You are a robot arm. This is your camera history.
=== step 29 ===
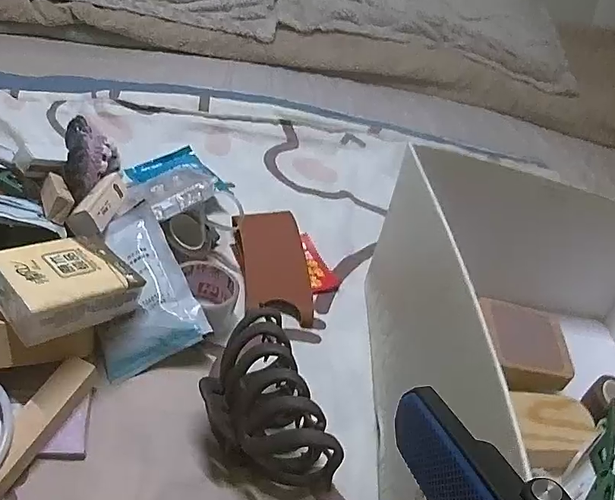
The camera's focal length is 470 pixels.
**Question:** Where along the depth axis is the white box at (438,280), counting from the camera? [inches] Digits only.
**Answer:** 8.2

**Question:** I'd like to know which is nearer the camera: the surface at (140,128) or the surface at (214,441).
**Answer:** surface at (214,441)

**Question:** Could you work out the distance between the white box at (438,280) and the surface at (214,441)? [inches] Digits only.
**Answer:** 5.3

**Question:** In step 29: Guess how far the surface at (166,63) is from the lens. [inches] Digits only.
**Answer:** 27.7

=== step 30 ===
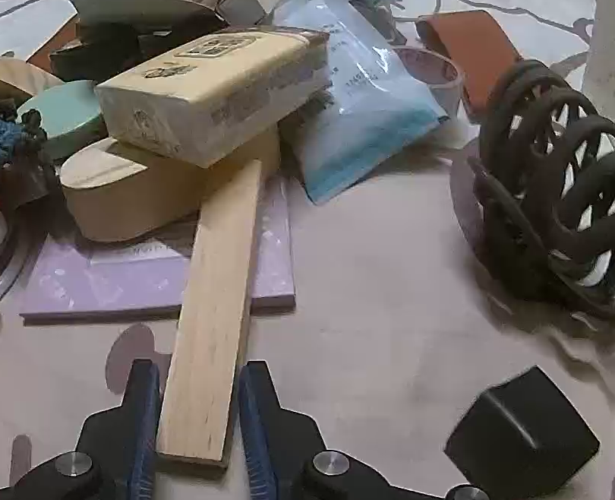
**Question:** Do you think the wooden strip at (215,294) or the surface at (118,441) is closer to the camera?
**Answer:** surface at (118,441)

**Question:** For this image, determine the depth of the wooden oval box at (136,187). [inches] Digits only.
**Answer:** 5.7

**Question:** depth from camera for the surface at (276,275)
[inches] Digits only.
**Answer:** 5.6

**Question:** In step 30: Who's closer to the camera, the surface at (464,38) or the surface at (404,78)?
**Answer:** surface at (404,78)

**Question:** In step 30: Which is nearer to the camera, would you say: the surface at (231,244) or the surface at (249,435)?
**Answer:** surface at (249,435)

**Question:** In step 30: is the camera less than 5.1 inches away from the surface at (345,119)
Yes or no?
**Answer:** no

